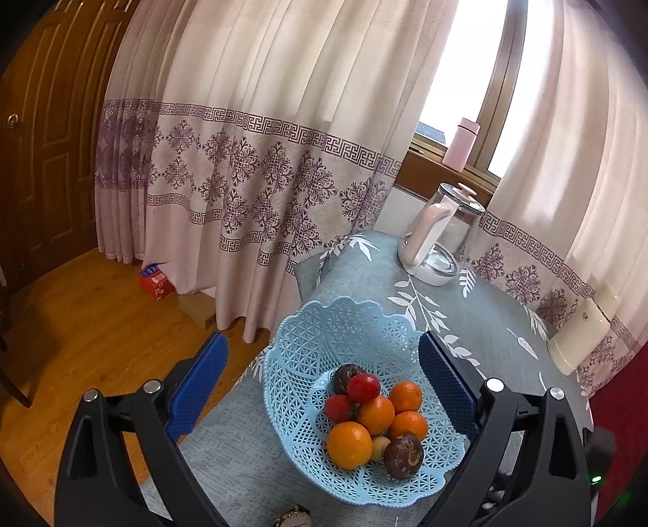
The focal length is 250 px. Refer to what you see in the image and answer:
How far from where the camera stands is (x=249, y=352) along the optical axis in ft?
3.310

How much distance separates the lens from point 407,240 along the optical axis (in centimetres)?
44.1

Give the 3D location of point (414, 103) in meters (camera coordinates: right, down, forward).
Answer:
(0.247, -0.431, 0.526)

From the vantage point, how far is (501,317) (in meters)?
0.459

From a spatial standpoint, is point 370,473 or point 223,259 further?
point 223,259

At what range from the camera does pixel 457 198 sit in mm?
406

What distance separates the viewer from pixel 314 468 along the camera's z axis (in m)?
0.143

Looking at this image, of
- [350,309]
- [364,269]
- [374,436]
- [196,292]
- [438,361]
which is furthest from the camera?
[196,292]

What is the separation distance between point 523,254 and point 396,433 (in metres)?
0.676

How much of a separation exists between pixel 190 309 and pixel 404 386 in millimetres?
1076

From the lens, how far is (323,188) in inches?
26.42

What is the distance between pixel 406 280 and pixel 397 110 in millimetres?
439

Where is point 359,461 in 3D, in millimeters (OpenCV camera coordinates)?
(30, 154, 150)

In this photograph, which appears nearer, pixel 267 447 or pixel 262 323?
pixel 267 447

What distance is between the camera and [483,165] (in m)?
0.651

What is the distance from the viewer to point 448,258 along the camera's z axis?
535 mm

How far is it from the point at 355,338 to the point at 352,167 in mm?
486
